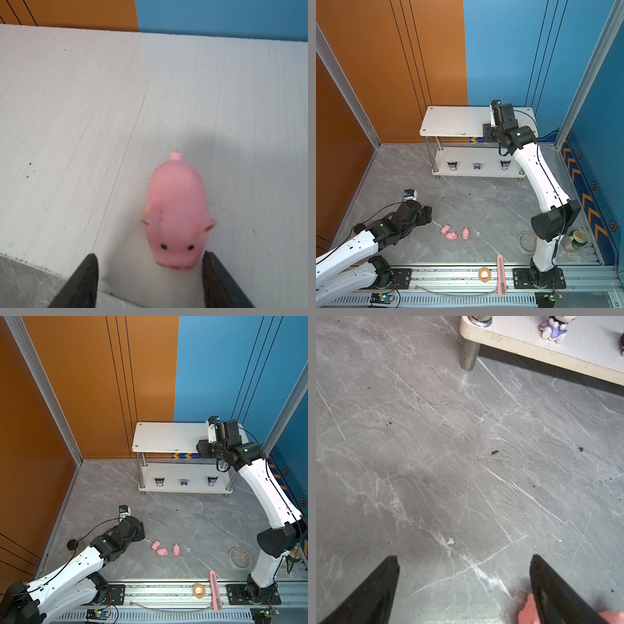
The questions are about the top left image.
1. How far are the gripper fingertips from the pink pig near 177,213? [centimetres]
2.8 cm
